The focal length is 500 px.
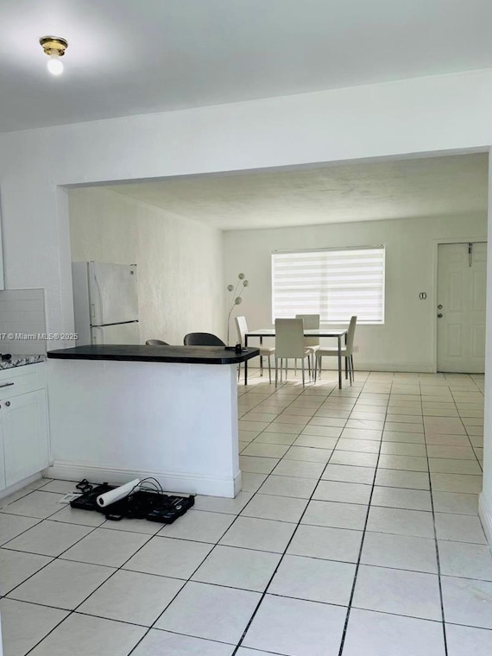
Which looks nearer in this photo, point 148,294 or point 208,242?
point 148,294

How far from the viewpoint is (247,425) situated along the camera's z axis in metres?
4.75

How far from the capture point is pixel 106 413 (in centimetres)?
333

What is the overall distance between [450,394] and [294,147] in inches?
169

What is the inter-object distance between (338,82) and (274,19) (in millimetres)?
736

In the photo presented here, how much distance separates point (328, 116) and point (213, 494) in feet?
7.50

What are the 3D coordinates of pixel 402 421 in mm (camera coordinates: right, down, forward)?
(1496, 895, 4814)

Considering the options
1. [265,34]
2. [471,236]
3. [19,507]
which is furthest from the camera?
[471,236]

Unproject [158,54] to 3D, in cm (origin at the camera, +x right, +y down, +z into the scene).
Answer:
(-40, -124, 231)

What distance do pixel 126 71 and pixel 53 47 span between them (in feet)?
1.33

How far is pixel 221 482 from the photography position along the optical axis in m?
3.06

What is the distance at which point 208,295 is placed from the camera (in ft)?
25.7

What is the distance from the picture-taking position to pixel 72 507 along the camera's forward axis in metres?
2.93

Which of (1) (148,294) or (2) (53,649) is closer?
(2) (53,649)

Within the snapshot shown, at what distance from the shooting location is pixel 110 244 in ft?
16.3

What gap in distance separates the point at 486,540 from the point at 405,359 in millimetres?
5540

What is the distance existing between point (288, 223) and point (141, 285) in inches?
124

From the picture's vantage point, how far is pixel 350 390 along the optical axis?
6.40 m

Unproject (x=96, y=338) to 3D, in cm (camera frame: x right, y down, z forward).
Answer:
(-109, 8, 365)

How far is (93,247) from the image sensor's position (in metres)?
4.66

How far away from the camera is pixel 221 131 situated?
296cm

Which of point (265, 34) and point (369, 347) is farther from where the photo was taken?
point (369, 347)

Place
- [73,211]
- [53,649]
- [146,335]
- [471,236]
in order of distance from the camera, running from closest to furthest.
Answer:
[53,649], [73,211], [146,335], [471,236]
